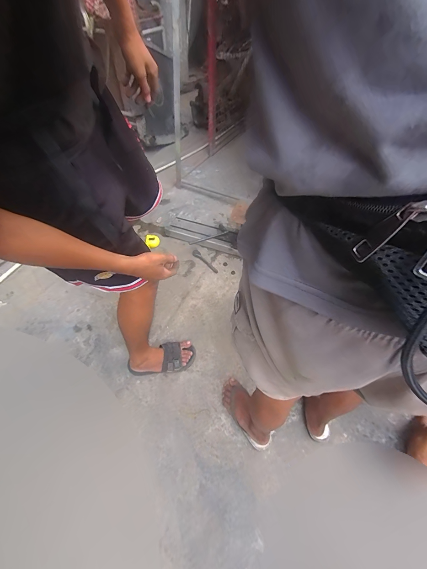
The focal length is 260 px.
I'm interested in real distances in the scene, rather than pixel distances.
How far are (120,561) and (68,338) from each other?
0.772 m

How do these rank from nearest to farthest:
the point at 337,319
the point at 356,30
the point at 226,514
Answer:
the point at 356,30 < the point at 337,319 < the point at 226,514

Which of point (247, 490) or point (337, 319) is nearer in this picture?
point (337, 319)

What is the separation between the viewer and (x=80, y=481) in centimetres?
78.1

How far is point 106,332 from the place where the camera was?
3.781ft

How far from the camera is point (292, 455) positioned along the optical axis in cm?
87.9

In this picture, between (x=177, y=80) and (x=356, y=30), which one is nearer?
(x=356, y=30)

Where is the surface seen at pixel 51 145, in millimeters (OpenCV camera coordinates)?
(-243, -210, 397)

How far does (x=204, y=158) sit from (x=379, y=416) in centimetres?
198.6

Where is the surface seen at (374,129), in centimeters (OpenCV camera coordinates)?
(6.9, -6.6, 11.2)

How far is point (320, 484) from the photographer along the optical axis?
82.4cm

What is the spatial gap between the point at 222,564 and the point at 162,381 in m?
0.543

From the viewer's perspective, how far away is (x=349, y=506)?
2.612ft

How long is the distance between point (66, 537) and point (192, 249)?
47.35 inches

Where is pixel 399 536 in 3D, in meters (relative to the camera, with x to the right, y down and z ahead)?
(0.527, 0.716, 0.747)

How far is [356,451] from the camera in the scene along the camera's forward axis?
891 millimetres

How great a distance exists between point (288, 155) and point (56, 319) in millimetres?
1317

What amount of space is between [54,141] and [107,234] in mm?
163

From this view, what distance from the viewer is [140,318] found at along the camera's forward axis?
74.1cm

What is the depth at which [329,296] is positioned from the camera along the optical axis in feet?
0.696

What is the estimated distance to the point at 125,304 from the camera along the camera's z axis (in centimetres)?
73.8

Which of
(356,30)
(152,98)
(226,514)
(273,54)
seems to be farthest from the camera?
(226,514)
